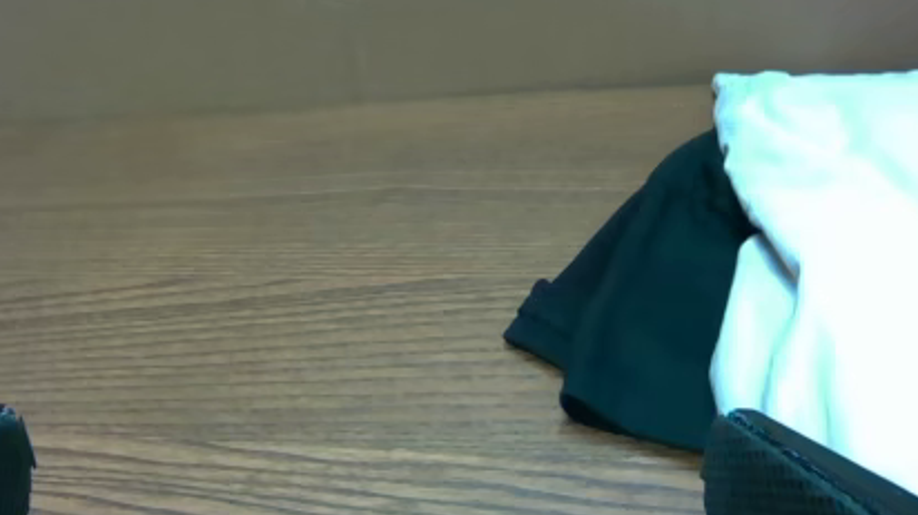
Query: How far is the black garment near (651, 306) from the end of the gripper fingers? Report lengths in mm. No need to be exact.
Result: The gap is 281 mm.
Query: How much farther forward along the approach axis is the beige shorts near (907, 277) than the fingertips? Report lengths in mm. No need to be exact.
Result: 171 mm from the fingertips.
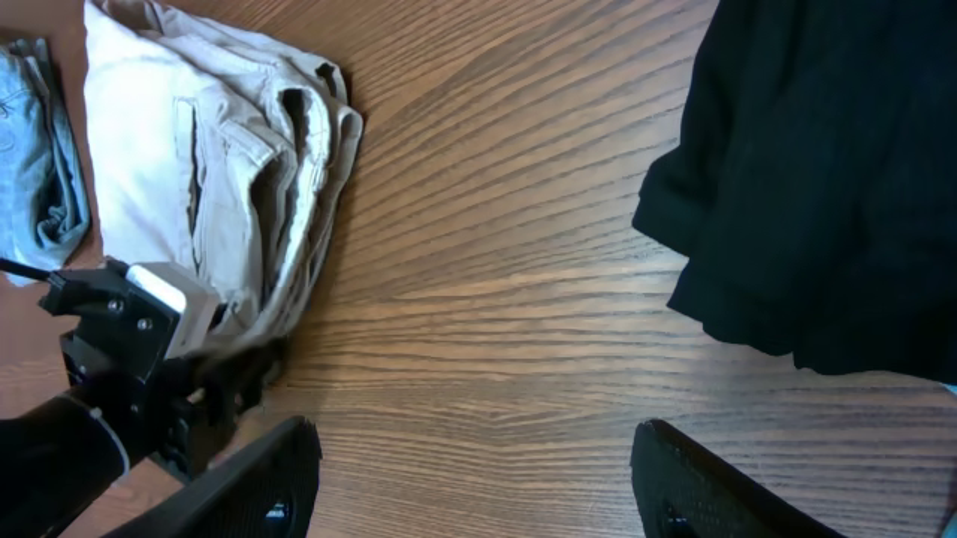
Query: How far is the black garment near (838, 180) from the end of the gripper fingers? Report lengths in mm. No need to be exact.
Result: The gap is 148 mm.
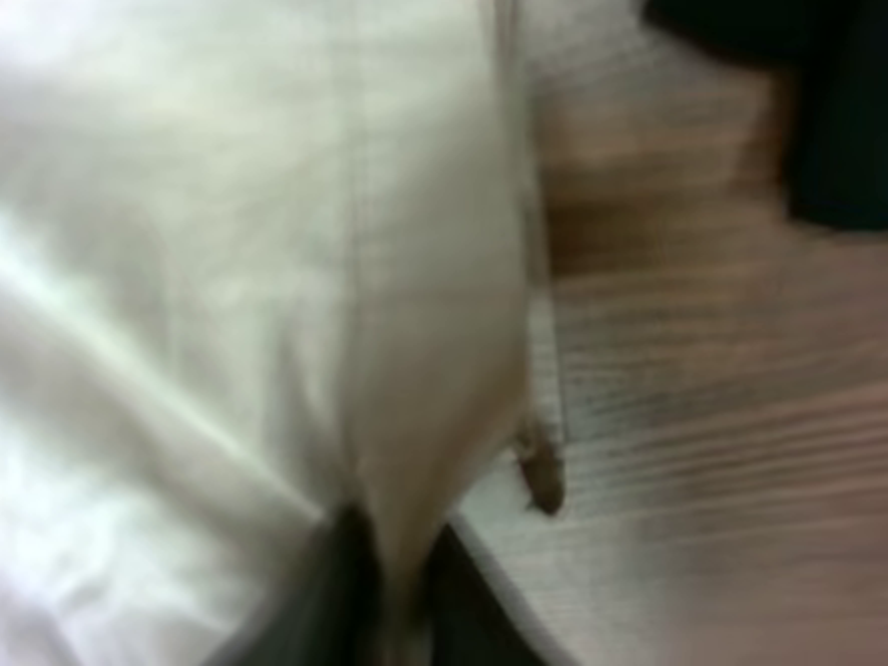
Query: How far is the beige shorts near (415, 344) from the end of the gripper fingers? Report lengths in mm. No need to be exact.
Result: The gap is 75 mm.
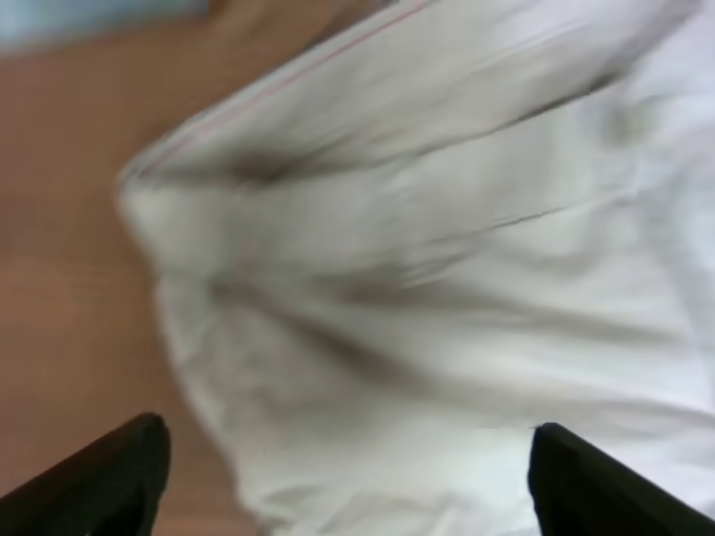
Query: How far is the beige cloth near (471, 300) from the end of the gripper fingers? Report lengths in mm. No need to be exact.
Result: The gap is 157 mm.
